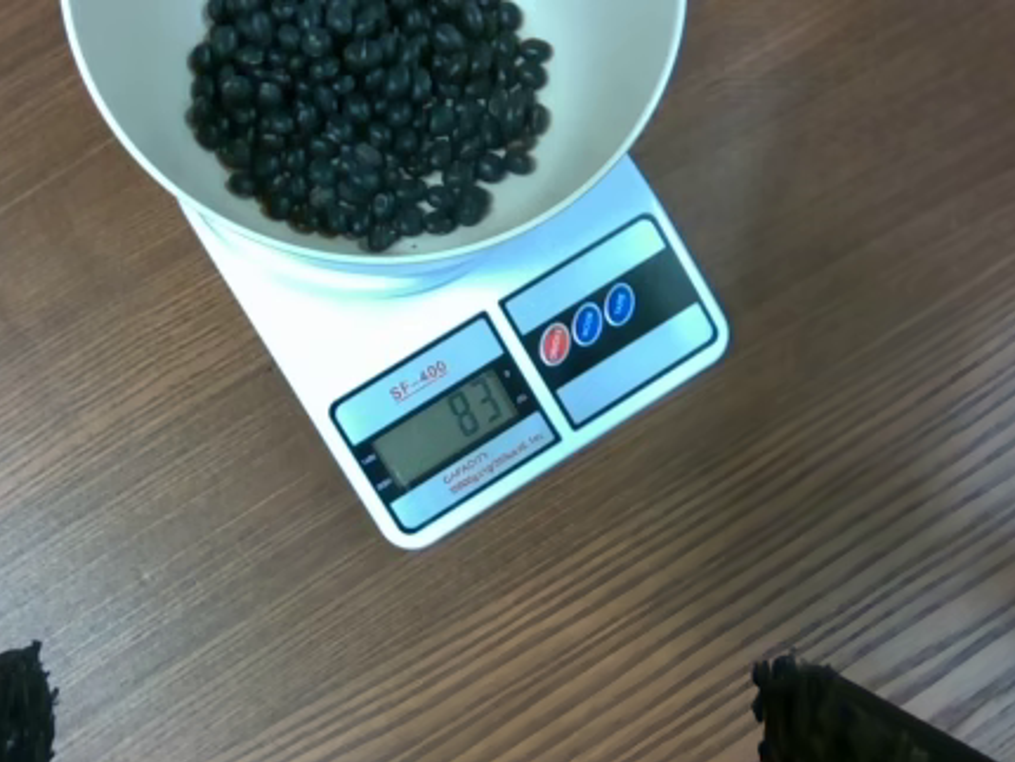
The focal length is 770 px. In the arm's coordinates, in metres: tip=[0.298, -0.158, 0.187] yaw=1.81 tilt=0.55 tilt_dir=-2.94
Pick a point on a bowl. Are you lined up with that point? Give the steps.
Bowl: pixel (626, 142)
Where the gripper would land: (406, 565)
Gap right in the image: about 0.055 m
Gap up in the image: about 0.119 m
Image right, in the arm's axes = (cos(yaw), sin(yaw)) = (cos(1.81), sin(1.81)) = (-0.237, 0.972)
Image up, in the arm's axes = (-sin(yaw), cos(yaw)) = (-0.972, -0.237)
Move = gap right * image right + gap up * image up = 0.055 * (-0.237, 0.972) + 0.119 * (-0.972, -0.237) = (-0.129, 0.025) m
New position = tip + move = (0.298, -0.158) + (-0.129, 0.025) = (0.169, -0.133) m
Length of the move = sqrt((-0.129)^2 + 0.025^2) = 0.131 m
Lined up (within 0.02 m)? 0.131 >= 0.02, so no
